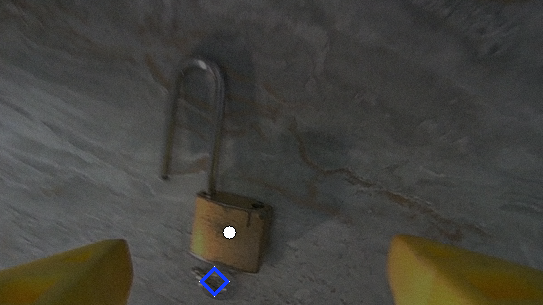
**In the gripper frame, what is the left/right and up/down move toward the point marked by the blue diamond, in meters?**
Move 0.019 m to the left and 0.058 m down.

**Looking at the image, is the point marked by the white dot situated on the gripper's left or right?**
I'd say left.

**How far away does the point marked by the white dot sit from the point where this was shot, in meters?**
Looks like 0.134 m.

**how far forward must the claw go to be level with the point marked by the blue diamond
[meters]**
About 0.041 m along the axis.

